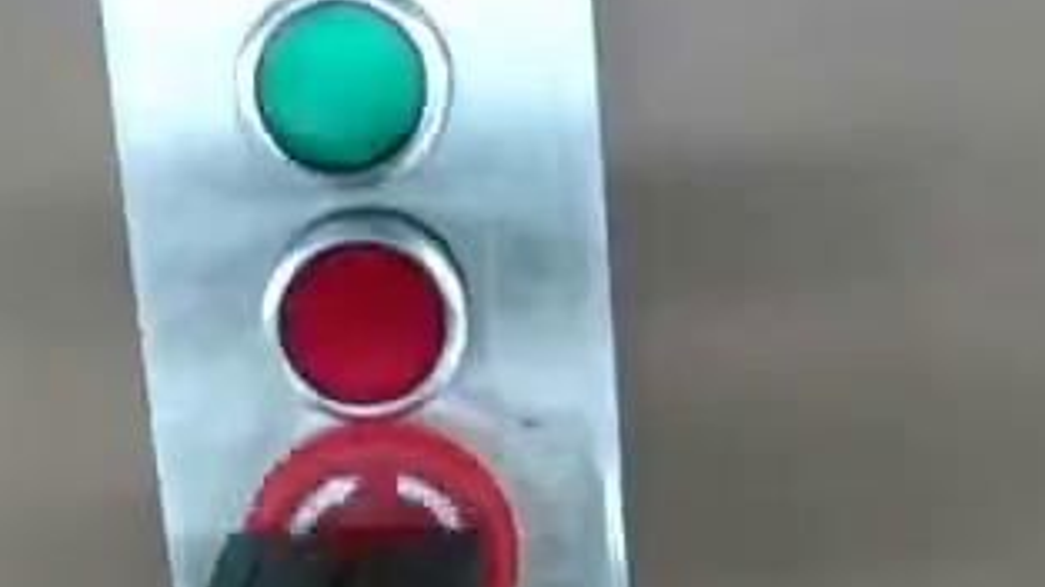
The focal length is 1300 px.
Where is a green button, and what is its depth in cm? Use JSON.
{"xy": [338, 85], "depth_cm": 17.6}
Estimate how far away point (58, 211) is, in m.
0.261
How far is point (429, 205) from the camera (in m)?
0.185
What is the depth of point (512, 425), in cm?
19.0
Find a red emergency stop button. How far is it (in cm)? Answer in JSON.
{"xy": [375, 478], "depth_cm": 17.6}
